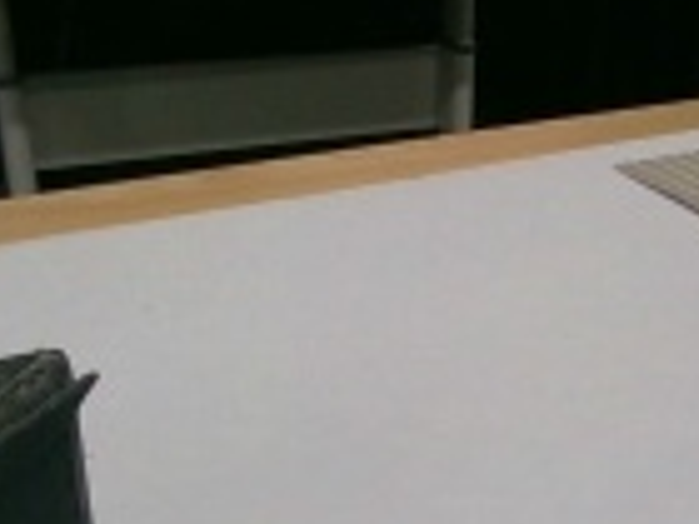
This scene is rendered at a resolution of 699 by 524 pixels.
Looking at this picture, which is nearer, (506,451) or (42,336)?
(506,451)

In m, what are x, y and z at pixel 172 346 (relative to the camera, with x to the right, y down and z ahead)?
(-0.057, 0.029, 0.371)

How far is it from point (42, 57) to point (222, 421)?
1461mm

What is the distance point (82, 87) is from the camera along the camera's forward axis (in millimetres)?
1720

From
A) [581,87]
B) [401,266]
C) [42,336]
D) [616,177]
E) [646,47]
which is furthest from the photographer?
[581,87]

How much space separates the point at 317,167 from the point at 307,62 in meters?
1.319

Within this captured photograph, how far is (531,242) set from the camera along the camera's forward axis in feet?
1.469

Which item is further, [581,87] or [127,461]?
[581,87]

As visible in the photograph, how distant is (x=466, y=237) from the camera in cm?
45.2

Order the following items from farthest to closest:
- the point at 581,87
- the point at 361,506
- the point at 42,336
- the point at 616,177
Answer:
1. the point at 581,87
2. the point at 616,177
3. the point at 42,336
4. the point at 361,506

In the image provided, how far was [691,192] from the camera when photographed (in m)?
0.494

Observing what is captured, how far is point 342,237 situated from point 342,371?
4.27 inches

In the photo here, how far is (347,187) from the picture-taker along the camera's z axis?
0.507 metres

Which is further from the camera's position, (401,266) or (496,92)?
(496,92)

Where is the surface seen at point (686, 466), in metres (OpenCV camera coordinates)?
(0.098, 0.059, 0.302)

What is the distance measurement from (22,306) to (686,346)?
0.233m

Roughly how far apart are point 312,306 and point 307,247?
0.052m

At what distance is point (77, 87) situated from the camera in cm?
171.5

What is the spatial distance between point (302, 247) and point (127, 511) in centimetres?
17.1

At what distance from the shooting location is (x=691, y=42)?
153.8 centimetres

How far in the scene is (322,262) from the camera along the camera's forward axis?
42.9 centimetres

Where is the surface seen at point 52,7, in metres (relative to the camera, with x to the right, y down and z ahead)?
(-0.418, -0.363, 1.671)

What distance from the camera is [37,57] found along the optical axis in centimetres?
168.9
